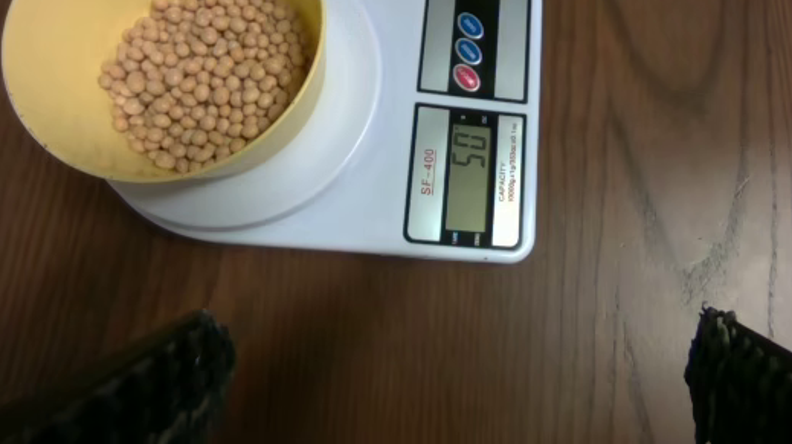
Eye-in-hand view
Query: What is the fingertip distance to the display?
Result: roughly 0.149 meters
